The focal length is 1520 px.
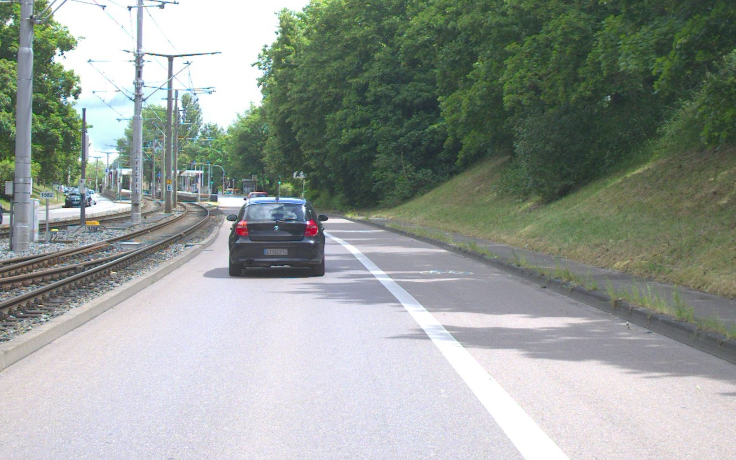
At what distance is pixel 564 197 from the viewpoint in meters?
46.6

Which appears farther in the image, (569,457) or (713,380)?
(713,380)

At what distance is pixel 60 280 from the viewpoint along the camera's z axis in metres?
25.1

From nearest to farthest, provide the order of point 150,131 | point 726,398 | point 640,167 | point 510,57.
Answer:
point 726,398
point 640,167
point 510,57
point 150,131

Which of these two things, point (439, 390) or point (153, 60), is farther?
point (153, 60)

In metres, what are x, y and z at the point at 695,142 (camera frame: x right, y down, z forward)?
(8.53, -2.27, 39.85)

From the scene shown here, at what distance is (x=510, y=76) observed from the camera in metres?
55.7

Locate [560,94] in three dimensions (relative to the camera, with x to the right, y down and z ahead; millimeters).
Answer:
(6078, -4241, 48222)

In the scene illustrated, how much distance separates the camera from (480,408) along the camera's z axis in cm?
1090

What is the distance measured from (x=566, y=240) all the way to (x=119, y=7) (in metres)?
11.6

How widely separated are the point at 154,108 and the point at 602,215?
112 ft

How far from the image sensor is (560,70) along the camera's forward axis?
46.0m

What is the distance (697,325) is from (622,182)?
2662cm

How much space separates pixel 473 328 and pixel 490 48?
4727 centimetres

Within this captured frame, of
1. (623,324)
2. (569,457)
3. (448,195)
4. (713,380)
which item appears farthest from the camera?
(448,195)

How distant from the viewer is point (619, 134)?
1951 inches

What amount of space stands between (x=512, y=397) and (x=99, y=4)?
84.9ft

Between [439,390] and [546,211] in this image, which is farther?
[546,211]

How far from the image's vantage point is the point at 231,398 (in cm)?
1121

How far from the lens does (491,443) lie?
30.6 ft

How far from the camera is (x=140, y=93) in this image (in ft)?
220

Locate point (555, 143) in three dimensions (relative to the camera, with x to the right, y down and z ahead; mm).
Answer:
(5595, -2569, 45578)

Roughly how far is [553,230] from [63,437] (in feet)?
95.7
